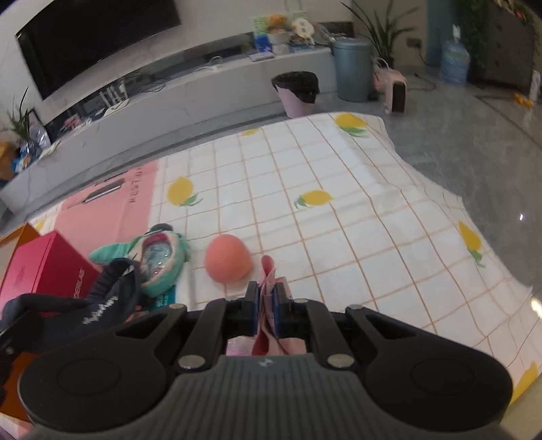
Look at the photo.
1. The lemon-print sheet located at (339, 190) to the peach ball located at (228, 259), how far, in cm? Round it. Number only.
17
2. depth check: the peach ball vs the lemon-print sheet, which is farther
lemon-print sheet
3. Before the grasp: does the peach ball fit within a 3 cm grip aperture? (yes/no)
no
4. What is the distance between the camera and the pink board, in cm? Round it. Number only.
41
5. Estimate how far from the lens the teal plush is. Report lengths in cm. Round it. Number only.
27
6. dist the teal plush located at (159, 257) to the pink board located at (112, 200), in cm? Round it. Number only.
24
